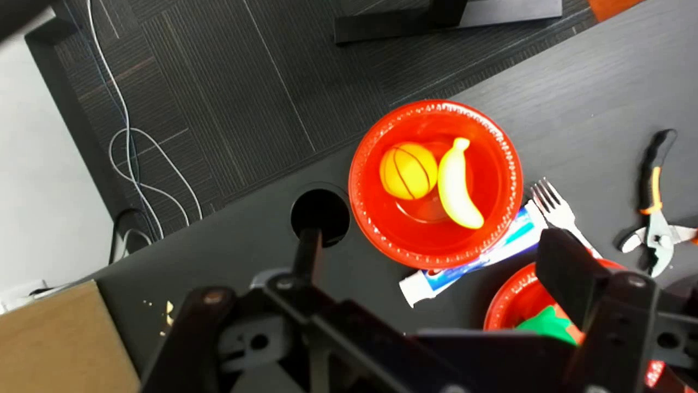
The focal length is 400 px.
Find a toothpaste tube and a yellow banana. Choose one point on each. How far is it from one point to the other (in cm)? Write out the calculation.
Toothpaste tube: pixel (425, 284), depth ≈ 44.3 cm
Yellow banana: pixel (464, 213), depth ≈ 40.7 cm
Difference in the image plane ≈ 8.6 cm
Depth difference = 44.3 - 40.7 = 3.6 cm
Straight-line distance = sqrt(difference in the image plane^2 + depth difference^2) = sqrt(8.6^2 + 3.6^2) = 9.3 cm
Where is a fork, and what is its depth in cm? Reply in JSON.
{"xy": [553, 206], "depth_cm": 43.5}
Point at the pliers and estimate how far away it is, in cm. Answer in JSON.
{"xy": [660, 235], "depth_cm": 41.6}
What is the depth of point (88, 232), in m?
1.144
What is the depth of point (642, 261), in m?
0.432
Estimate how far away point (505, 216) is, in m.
0.403
